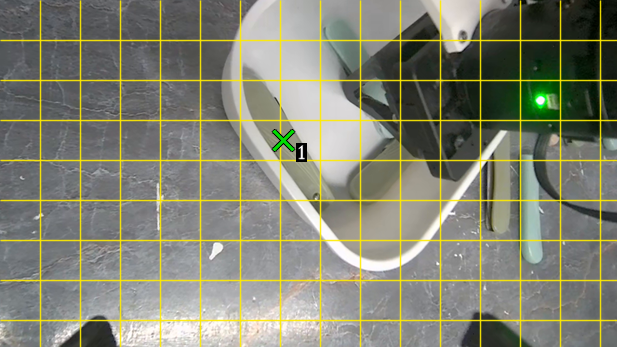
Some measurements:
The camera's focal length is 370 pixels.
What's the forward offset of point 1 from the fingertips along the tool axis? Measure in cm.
13.8 cm
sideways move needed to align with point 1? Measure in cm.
left 0.3 cm
